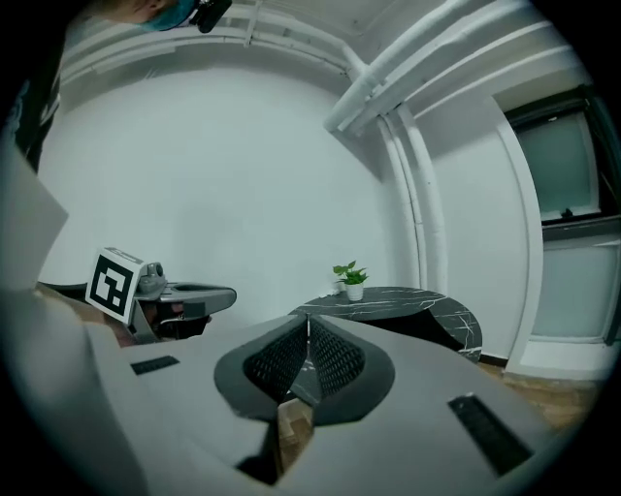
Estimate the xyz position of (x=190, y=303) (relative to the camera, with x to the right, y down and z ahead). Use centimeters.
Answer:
(-14.1, 6.8, 13.6)

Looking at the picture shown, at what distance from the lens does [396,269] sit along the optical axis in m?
1.16

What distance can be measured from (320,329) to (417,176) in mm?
1112

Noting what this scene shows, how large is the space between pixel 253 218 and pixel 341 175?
0.71 m

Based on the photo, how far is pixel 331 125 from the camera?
0.98m

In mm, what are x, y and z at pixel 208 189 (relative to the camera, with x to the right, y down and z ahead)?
(-525, -290, 631)

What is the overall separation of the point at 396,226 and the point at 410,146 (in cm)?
63.1

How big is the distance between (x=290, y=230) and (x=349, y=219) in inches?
18.01

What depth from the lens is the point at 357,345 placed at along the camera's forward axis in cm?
6.5

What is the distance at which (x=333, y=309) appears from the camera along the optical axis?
692mm

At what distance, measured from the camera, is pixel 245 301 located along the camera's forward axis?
68.9cm

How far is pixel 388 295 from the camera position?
71.9 centimetres

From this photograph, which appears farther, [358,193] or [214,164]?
[358,193]

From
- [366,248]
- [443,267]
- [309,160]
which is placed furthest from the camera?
[366,248]

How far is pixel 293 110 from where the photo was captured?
88.2 cm

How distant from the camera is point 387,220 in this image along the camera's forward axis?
1189mm

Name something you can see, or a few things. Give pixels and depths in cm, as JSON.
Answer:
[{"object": "table", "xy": [408, 305], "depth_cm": 55.8}]

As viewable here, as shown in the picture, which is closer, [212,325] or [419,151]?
[212,325]
